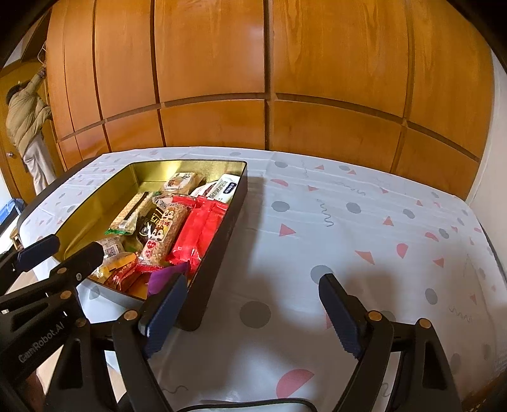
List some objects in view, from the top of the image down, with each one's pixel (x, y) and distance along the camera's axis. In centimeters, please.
- clear plastic snack packet: [183, 183]; 33.7 cm
- white snack packet: [204, 190]; 32.3 cm
- white snack packet: [223, 191]; 31.7 cm
- clear plastic snack packet: [125, 223]; 24.6 cm
- black snack packet: [148, 226]; 24.0 cm
- red snack packet: [196, 234]; 23.3 cm
- clear plastic snack packet: [112, 246]; 19.8 cm
- clear plastic snack packet: [153, 255]; 19.8 cm

